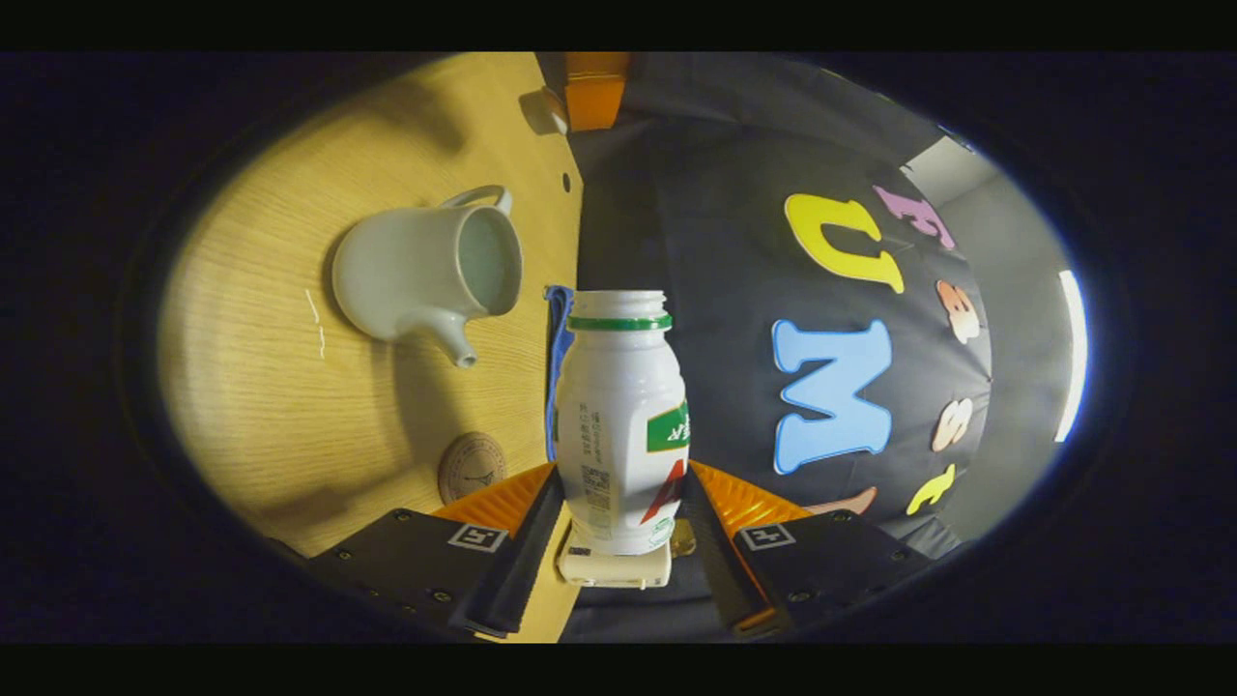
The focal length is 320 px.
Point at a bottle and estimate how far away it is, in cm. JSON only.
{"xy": [620, 399], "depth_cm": 10.5}
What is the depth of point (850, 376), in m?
0.457
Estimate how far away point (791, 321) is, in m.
0.502
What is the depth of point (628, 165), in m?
0.592
